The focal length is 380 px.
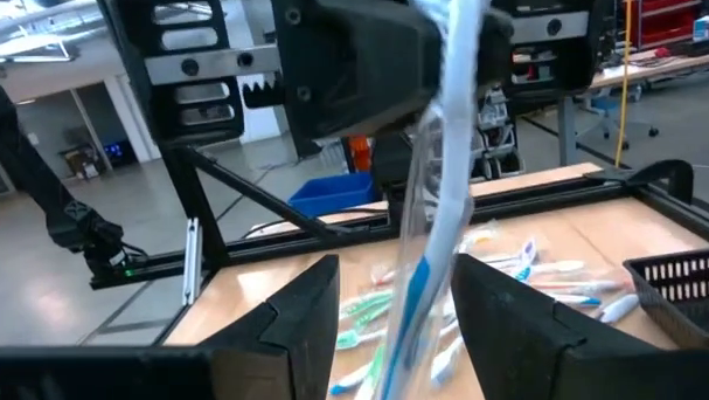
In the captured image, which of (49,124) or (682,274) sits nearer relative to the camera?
(682,274)

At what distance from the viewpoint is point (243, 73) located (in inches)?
5.52

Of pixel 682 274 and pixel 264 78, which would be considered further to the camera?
pixel 682 274

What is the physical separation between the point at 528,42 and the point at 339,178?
93.33 inches

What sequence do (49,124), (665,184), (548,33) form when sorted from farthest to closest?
(49,124) > (665,184) > (548,33)

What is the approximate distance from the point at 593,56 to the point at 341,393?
0.350m

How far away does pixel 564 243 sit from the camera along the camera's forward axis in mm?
519

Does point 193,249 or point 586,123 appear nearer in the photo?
point 193,249

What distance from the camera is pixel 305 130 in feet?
0.444

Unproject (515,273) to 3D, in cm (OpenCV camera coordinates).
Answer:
(20.7, 9.4, 48.0)

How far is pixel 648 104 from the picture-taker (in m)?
3.905

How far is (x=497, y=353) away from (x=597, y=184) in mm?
674

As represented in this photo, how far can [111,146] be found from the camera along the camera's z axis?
4968 millimetres

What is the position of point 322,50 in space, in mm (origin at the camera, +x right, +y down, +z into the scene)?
(-10, -50, 126)

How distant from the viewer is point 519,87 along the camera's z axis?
165mm

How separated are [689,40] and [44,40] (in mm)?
6049

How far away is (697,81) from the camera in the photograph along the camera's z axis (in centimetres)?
422.7

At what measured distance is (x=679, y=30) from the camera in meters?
3.947

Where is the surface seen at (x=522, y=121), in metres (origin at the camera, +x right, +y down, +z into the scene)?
(1.932, -0.905, 4.311)

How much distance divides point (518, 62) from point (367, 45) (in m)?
0.093

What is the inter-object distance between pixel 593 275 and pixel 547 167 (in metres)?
2.710

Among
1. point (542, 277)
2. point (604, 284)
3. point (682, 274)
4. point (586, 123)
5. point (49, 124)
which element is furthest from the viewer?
point (49, 124)

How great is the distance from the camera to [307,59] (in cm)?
12.7
